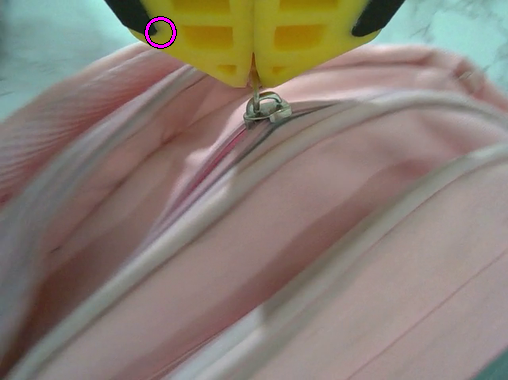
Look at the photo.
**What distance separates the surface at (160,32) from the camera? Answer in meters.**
0.063 m

